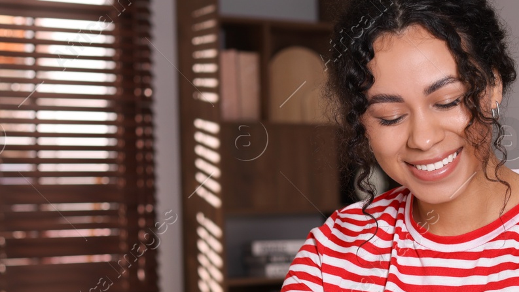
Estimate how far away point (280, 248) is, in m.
4.148
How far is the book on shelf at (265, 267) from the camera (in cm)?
409.4
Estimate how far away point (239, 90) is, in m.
4.035
